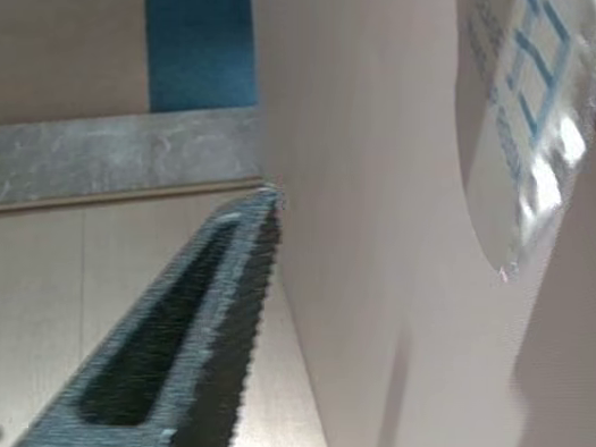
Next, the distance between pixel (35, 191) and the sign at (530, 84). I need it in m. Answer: About 1.393 m.
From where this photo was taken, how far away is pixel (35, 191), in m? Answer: Pixel (35, 191) sits about 1.433 m away.
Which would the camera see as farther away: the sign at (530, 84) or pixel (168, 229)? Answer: Looks like pixel (168, 229).
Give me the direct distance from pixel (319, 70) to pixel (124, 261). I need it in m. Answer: My estimate is 0.751 m.
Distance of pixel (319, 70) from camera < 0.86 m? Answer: yes
